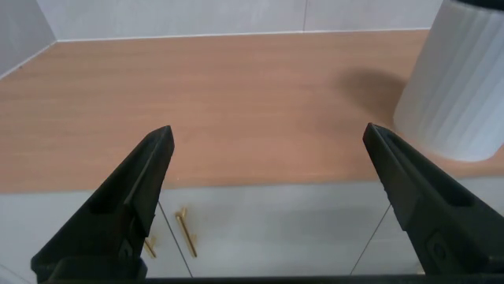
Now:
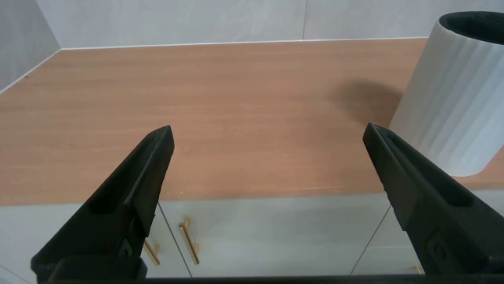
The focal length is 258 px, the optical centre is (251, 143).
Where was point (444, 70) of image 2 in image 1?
[453, 49]
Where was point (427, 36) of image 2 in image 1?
[428, 26]
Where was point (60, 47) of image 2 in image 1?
[56, 39]
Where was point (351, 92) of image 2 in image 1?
[354, 81]
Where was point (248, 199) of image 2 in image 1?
[249, 187]
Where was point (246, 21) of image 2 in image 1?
[246, 12]
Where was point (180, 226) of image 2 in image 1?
[177, 215]
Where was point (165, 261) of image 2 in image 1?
[162, 254]
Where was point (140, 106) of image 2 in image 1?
[137, 95]
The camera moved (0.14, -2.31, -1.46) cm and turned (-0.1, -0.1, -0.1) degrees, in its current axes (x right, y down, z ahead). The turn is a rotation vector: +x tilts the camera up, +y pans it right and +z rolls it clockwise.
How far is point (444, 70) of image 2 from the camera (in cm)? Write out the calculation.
In image 1: (453, 49)
Lens distortion: small
Without the rotation = (453, 49) rotated by (0.1, 0.1, 0.1) degrees = (454, 49)
Parallax in y = 49 - 70 = -21 px
Pixels from centre = 49 - 143 = -94 px
Depth = (focal length * move down - pixels from centre * move ahead) / parallax = (258 * (-2.31) - (-94) * (-1.46)) / (-21) = (-595.98 - 137.24) / (-21) = -733.22 / (-21) = 34.9 cm
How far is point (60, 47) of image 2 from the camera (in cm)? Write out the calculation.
In image 1: (56, 39)
Lens distortion: small
Without the rotation = (56, 39) rotated by (0.1, 0.1, 0.1) degrees = (57, 38)
Parallax in y = 38 - 47 = -9 px, too small to triangulate
Depth: about 82.8 cm
